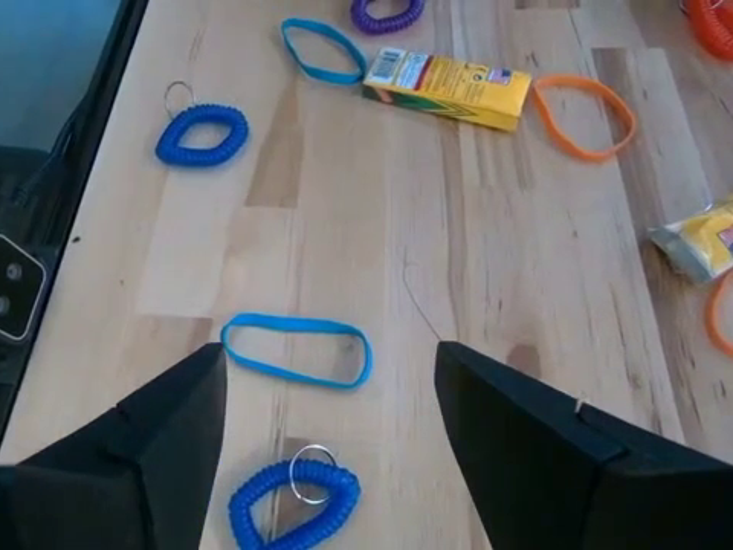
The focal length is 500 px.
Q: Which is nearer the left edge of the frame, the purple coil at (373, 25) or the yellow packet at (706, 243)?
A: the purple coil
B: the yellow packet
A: A
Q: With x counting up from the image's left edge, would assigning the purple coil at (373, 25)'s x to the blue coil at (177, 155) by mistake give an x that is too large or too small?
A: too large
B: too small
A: A
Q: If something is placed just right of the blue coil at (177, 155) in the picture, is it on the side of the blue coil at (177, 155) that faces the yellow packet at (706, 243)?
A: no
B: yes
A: B
